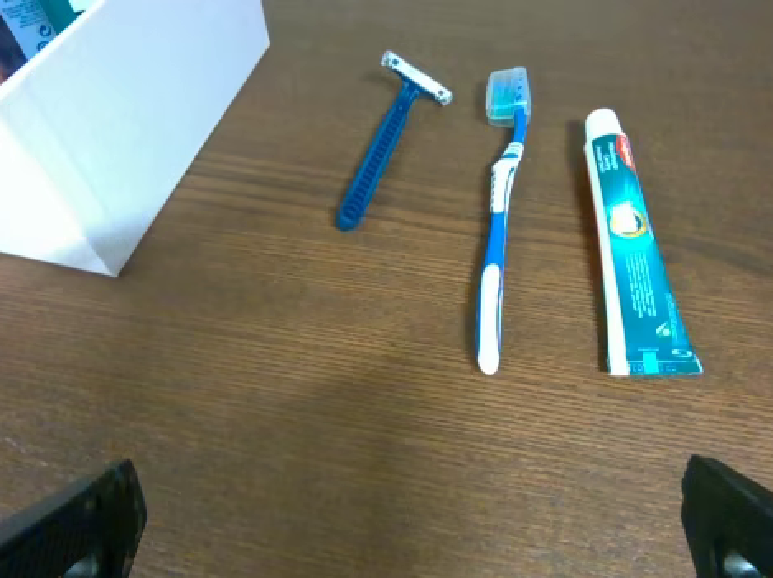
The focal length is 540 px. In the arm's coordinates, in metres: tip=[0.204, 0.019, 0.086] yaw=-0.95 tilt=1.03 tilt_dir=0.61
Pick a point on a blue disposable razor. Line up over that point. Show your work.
Blue disposable razor: at (417, 83)
Going straight down, the gripper lands at: (398, 568)
Offset right in the image ≈ 0.010 m
Offset up in the image ≈ 0.241 m
Image right, in the arm's axes = (cos(yaw), sin(yaw)) = (cos(-0.95), sin(-0.95)) = (0.582, -0.813)
Image up, in the arm's axes = (-sin(yaw), cos(yaw)) = (0.813, 0.582)
Move = offset right × image right + offset up × image up = 0.010 × (0.582, -0.813) + 0.241 × (0.813, 0.582) = (0.202, 0.132) m
Goal = tip + move = (0.204, 0.019) + (0.202, 0.132) = (0.406, 0.151) m
Distance to move = √(0.202² + 0.132²) = 0.241 m
Already lined up (within 0.02 m)? 0.241 ≥ 0.02, so no
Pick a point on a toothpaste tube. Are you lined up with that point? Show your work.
Toothpaste tube: at (648, 344)
Going straight down, the gripper lands at: (398, 568)
Offset right in the image ≈ 0.099 m
Offset up in the image ≈ 0.078 m
Image right, in the arm's axes = (cos(yaw), sin(yaw)) = (cos(-0.95), sin(-0.95)) = (0.582, -0.813)
Image up, in the arm's axes = (-sin(yaw), cos(yaw)) = (0.813, 0.582)
Move = offset right × image right + offset up × image up = 0.099 × (0.582, -0.813) + 0.078 × (0.813, 0.582) = (0.121, -0.035) m
Goal = tip + move = (0.204, 0.019) + (0.121, -0.035) = (0.325, -0.016) m
Distance to move = √(0.121² + (-0.035)²) = 0.126 m
Lined up (within 0.02 m)? 0.126 ≥ 0.02, so no
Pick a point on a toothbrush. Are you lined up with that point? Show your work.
Toothbrush: at (510, 84)
Going straight down, the gripper lands at: (398, 568)
Offset right in the image ≈ 0.062 m
Offset up in the image ≈ 0.242 m
Image right, in the arm's axes = (cos(yaw), sin(yaw)) = (cos(-0.95), sin(-0.95)) = (0.582, -0.813)
Image up, in the arm's axes = (-sin(yaw), cos(yaw)) = (0.813, 0.582)
Move = offset right × image right + offset up × image up = 0.062 × (0.582, -0.813) + 0.242 × (0.813, 0.582) = (0.233, 0.090) m
Goal = tip + move = (0.204, 0.019) + (0.233, 0.090) = (0.437, 0.109) m
Distance to move = √(0.233² + 0.090²) = 0.250 m
Lined up (within 0.02 m)? 0.250 ≥ 0.02, so no
